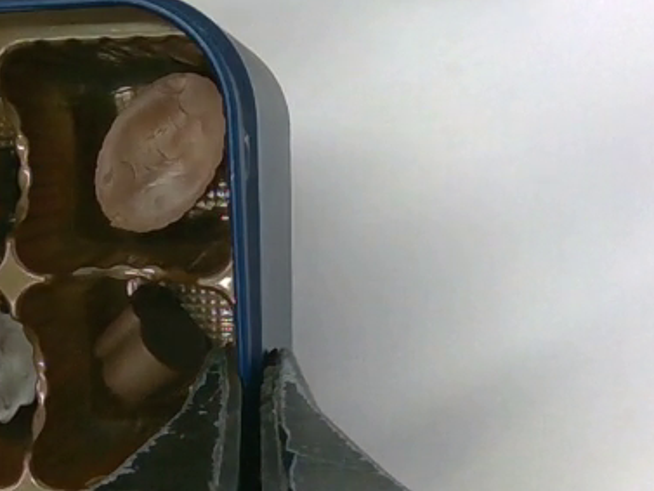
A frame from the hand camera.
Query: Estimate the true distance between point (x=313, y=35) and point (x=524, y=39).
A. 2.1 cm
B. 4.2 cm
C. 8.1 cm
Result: C.
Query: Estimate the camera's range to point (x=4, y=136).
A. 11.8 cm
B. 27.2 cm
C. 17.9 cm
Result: C.
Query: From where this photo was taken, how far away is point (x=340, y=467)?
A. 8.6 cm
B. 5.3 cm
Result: A.
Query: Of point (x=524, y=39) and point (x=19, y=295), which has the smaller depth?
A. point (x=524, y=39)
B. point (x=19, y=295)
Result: B.
